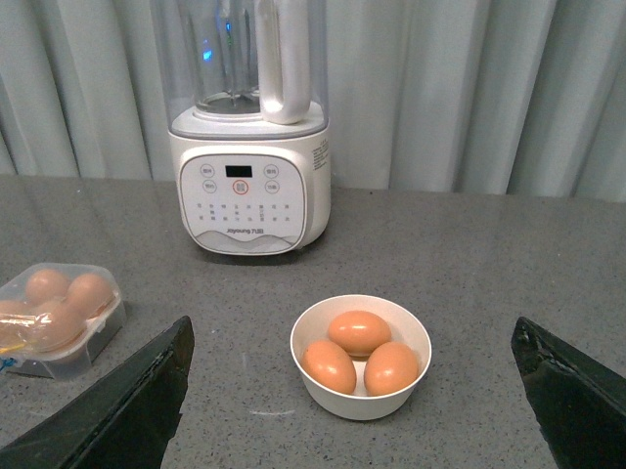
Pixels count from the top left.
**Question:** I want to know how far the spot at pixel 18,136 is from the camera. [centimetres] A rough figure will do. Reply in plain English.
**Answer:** It's about 75 cm away.

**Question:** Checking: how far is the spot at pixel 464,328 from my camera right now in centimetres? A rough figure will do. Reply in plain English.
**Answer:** Around 40 cm.

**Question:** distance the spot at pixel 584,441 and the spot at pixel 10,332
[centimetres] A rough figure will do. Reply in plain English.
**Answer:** They're about 42 cm apart.

